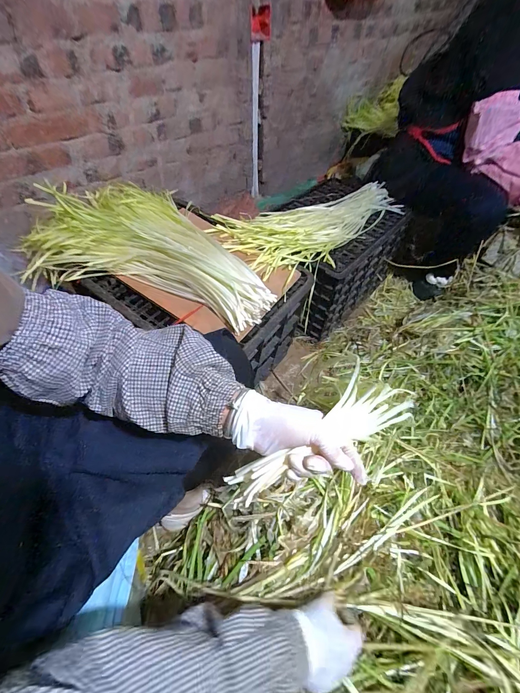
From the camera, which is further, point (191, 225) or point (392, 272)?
point (392, 272)

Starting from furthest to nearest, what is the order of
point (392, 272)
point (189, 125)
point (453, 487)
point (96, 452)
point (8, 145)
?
point (392, 272), point (189, 125), point (8, 145), point (453, 487), point (96, 452)

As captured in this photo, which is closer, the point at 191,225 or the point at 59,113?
the point at 191,225

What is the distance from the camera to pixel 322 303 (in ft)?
2.781

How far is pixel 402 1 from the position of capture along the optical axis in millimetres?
1547

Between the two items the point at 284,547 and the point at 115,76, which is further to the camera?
the point at 115,76

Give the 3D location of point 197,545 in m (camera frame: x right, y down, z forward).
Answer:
(-0.113, 0.364, 0.532)

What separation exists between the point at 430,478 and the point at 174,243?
2.371 ft

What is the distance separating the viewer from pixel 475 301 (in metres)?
0.845

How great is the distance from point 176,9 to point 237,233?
2.152 feet

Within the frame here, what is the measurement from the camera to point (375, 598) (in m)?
0.423

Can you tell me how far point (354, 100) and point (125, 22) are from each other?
4.849 feet

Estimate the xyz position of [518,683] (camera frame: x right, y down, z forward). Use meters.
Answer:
(0.315, 0.411, 0.356)

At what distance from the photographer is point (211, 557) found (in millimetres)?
503

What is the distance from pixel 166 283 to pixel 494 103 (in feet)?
3.292

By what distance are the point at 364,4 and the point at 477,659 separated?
2.294 meters

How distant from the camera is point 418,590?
461 mm

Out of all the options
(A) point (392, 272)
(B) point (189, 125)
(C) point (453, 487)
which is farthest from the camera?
(A) point (392, 272)

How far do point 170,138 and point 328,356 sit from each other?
36.88 inches

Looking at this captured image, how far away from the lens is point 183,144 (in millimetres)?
1057

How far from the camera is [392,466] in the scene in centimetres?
58.6

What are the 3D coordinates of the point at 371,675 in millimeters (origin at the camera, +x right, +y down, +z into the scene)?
(148, 437, 388)

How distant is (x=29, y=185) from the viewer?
814 mm
